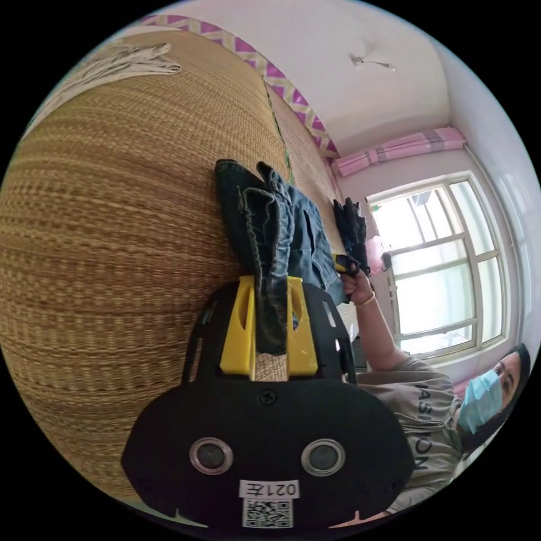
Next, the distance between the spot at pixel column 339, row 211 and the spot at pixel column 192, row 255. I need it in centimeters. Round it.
122 centimeters.
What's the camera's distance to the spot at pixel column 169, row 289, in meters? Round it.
0.16 meters.
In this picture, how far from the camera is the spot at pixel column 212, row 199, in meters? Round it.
0.23 meters.
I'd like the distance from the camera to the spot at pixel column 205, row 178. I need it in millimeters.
221 millimeters.
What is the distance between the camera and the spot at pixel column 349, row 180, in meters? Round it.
2.32 meters.
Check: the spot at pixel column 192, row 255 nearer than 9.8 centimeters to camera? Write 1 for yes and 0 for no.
0
